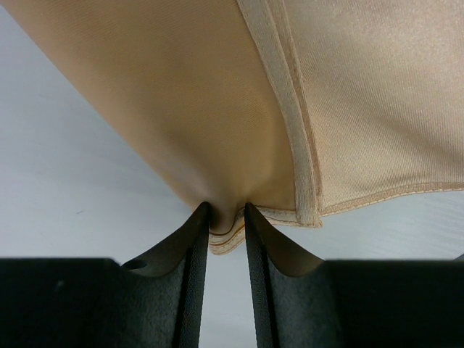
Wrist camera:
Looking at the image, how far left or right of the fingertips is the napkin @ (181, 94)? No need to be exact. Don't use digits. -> left by sixteen millimetres
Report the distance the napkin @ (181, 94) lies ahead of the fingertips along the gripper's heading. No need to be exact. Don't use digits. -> fourteen millimetres
